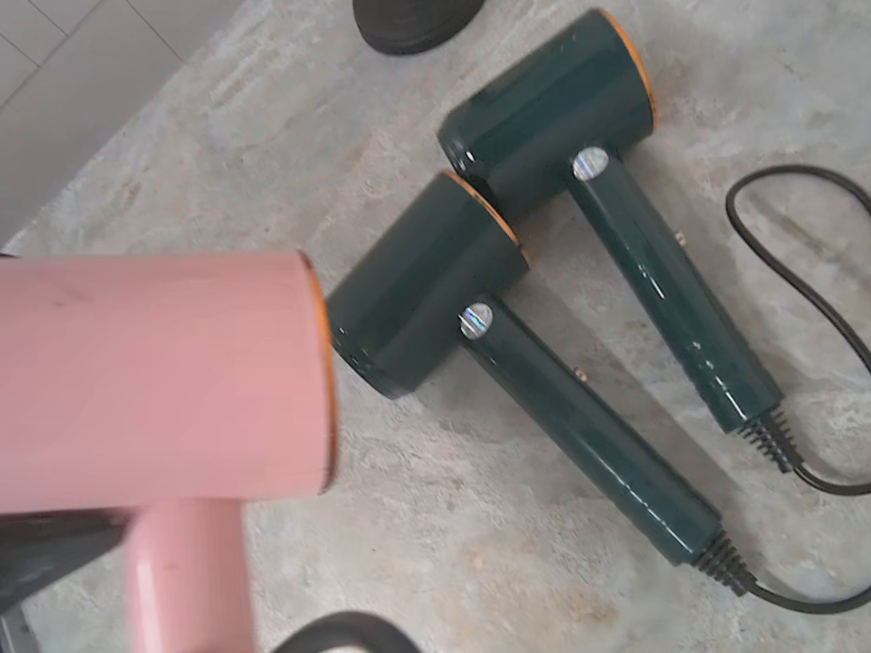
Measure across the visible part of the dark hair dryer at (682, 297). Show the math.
True size ~ 24.4 cm
Opposite edges: (513, 66), (792, 448)
Size in pixels = sqrt((792 - 513)**2 + (448 - 66)**2) = 473 px
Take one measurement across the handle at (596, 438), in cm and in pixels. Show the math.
True size ~ 16.2 cm
Opposite edges: (469, 311), (705, 547)
Size in pixels = sqrt((705 - 469)**2 + (547 - 311)**2) = 334 px
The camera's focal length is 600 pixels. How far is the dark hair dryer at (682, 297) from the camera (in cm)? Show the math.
Depth = focal length * true size / size in pixels = 600 * 24.4 / 473 = 31.0 cm
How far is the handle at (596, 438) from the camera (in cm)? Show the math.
Depth = focal length * true size / size in pixels = 600 * 16.2 / 334 = 29.1 cm
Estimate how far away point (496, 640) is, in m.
0.326
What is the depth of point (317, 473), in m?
0.163
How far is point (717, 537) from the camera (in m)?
0.285
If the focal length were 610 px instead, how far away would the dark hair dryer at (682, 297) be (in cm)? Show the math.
Depth = focal length * true size / size in pixels = 610 * 24.4 / 473 = 31.5 cm
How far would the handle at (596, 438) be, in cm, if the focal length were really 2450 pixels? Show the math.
Depth = focal length * true size / size in pixels = 2450 * 16.2 / 334 = 118.8 cm
